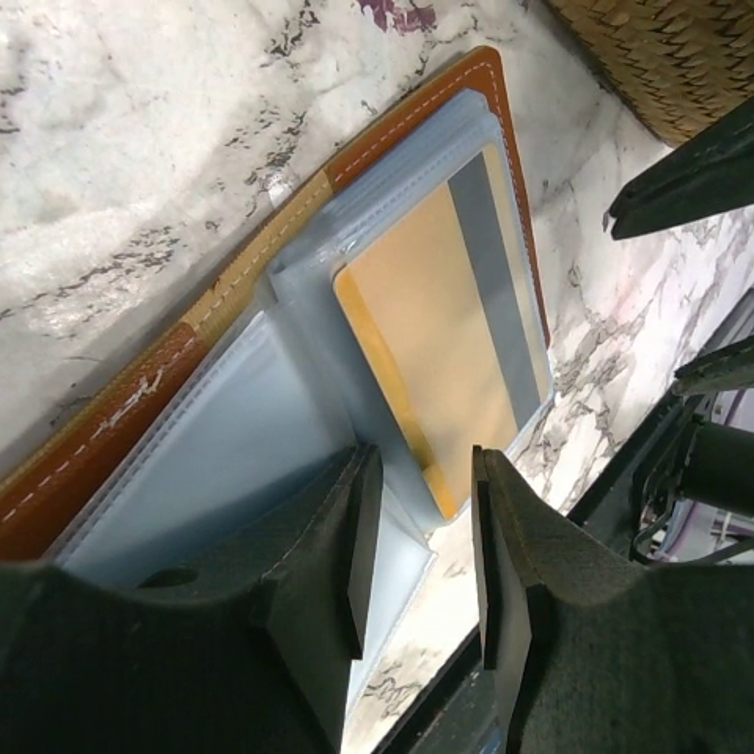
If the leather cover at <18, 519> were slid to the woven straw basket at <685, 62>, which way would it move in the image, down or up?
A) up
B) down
A
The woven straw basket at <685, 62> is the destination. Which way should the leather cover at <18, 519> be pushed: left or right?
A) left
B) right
B
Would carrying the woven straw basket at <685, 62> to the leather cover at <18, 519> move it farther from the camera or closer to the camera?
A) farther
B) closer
B
